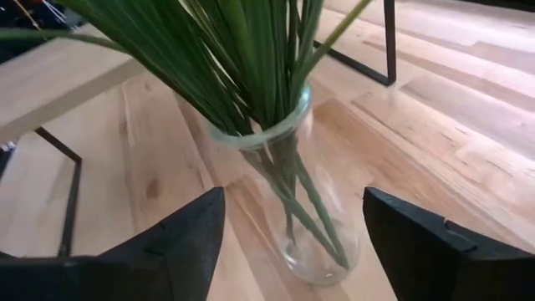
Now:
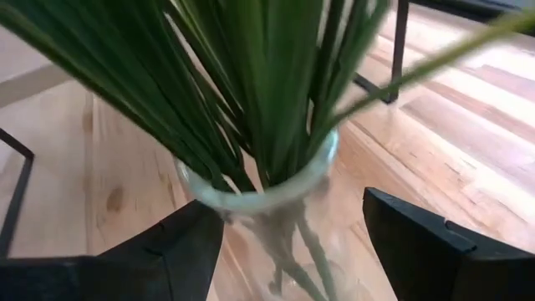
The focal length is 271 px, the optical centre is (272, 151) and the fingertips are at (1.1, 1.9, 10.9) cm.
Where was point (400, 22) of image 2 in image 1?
[388, 9]
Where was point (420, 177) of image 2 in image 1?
[416, 146]
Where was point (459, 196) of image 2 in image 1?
[452, 160]
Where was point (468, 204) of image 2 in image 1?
[460, 165]
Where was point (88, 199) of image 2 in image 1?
[130, 191]
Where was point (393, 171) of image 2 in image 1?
[392, 143]
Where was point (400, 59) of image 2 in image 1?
[393, 43]
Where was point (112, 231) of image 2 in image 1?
[153, 214]
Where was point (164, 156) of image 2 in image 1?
[190, 149]
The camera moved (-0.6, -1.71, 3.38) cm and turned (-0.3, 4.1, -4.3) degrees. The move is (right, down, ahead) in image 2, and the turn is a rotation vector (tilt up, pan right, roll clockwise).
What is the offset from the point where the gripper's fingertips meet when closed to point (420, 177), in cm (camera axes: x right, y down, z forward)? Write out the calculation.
Match in image 1: (416, 146)
Lens distortion: small
Without the rotation = (416, 146) rotated by (0.3, -4.1, 4.3) degrees = (392, 155)
Parallax in x = 392 - 420 = -28 px
Pixels from centre = 392 - 272 = 120 px
Depth = (focal length × move right - pixels from centre × move ahead) / parallax = (271 × (-0.6) - 120 × 3.38) / (-28) = (-162.6 - 405.6) / (-28) = -568.2 / (-28) = 20.3 cm
Right of the camera = (x - centre x) × depth / focal length = (420 - 272) × 20.3 / 271 = 11.1 cm
Down from the camera = (y - centre y) × depth / focal length = (177 - 151) × 20.3 / 271 = 1.9 cm
Offset = (right, down, depth) - fingertips = (11.1, 1.9, 20.3) - (1.1, 1.9, 10.9) = (10.0, 0.0, 9.4) cm
Would the fingertips close on that exact spot? no
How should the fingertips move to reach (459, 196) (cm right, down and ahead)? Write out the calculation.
Match in image 1: (452, 160)
Lens distortion: small
Without the rotation = (452, 160) rotated by (0.3, -4.1, 4.3) degrees = (424, 170)
Parallax in x = 424 - 459 = -35 px
Pixels from centre = 424 - 272 = 152 px
Depth = (focal length × move right - pixels from centre × move ahead) / parallax = (271 × (-0.6) - 152 × 3.38) / (-35) = (-162.6 - 513.76) / (-35) = -676.36 / (-35) = 19.3 cm
Right of the camera = (x - centre x) × depth / focal length = (459 - 272) × 19.3 / 271 = 13.3 cm
Down from the camera = (y - centre y) × depth / focal length = (196 - 151) × 19.3 / 271 = 3.2 cm
Offset = (right, down, depth) - fingertips = (13.3, 3.2, 19.3) - (1.1, 1.9, 10.9) = (12.2, 1.3, 8.4) cm
Would the fingertips close on that exact spot? no
